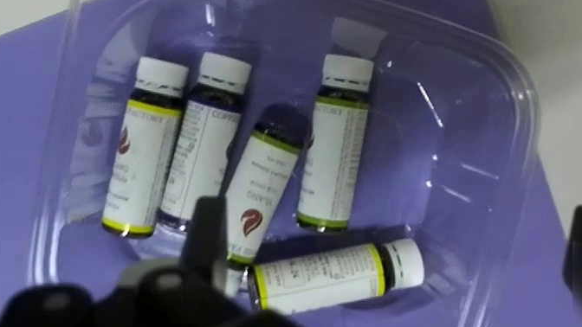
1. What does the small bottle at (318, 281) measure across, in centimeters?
2.3
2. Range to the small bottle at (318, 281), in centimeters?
28.1
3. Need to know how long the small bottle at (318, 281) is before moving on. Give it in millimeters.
82
